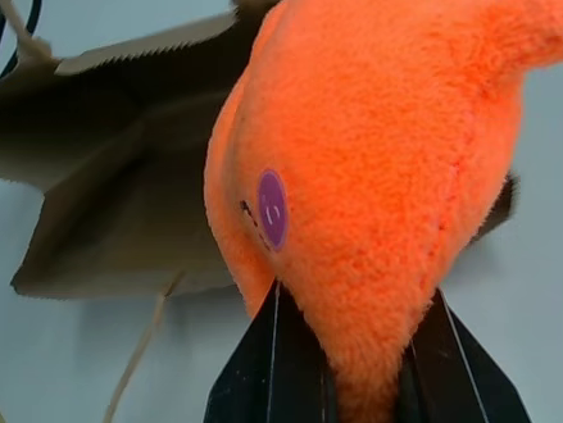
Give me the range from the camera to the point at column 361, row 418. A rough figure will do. Close to 6 cm.
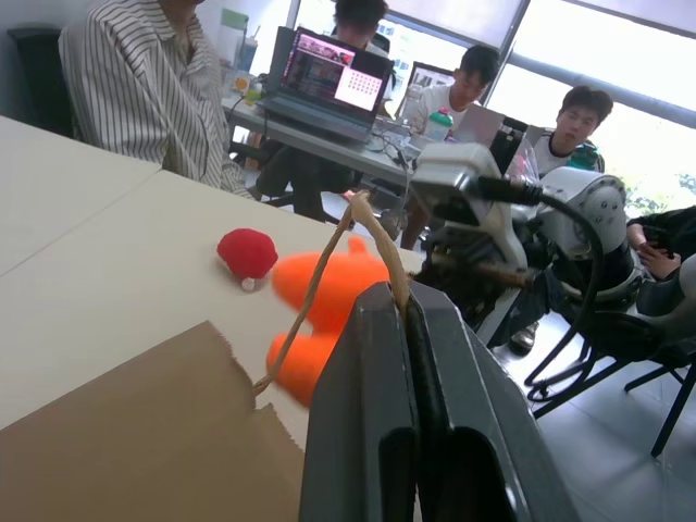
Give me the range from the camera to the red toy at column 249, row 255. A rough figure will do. Close to 46 cm.
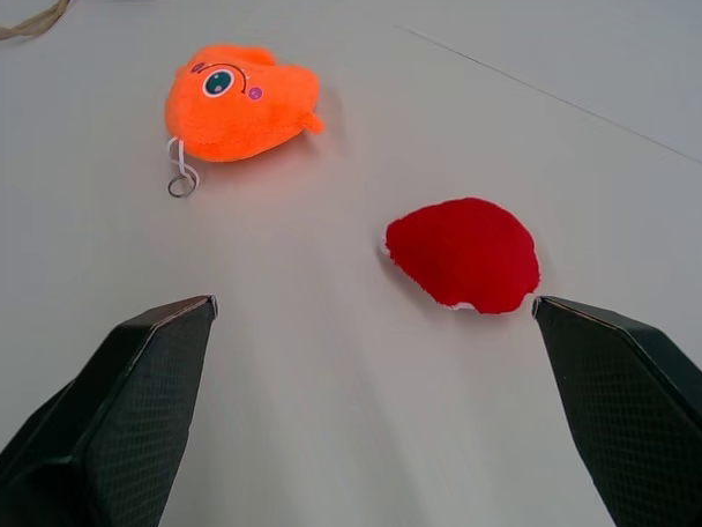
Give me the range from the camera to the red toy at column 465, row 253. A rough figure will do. Close to 22 cm.
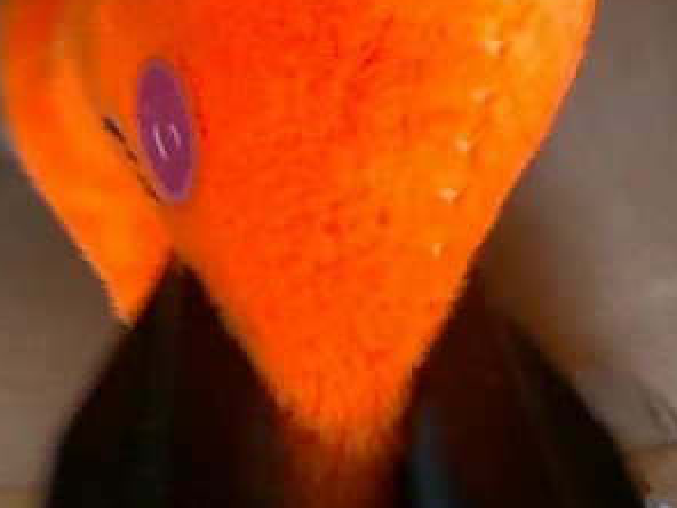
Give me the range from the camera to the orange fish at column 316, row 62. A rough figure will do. Close to 7 cm.
